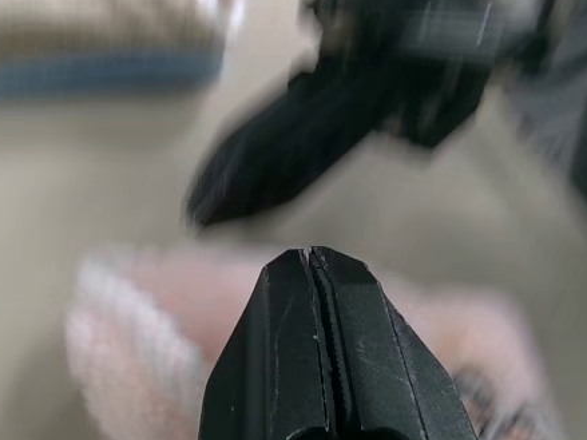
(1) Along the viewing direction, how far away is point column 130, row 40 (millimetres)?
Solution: Approximately 260 millimetres
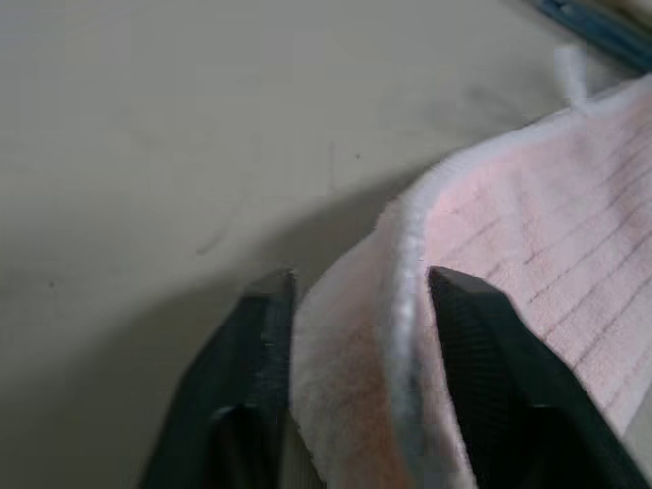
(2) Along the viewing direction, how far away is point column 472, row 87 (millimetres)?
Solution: Approximately 264 millimetres
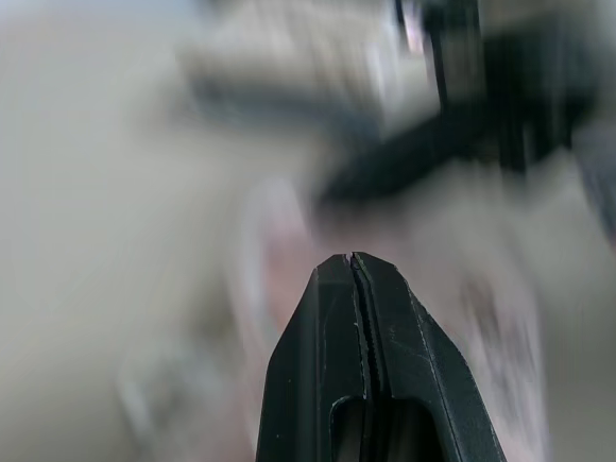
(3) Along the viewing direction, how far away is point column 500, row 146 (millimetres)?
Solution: Approximately 150 millimetres
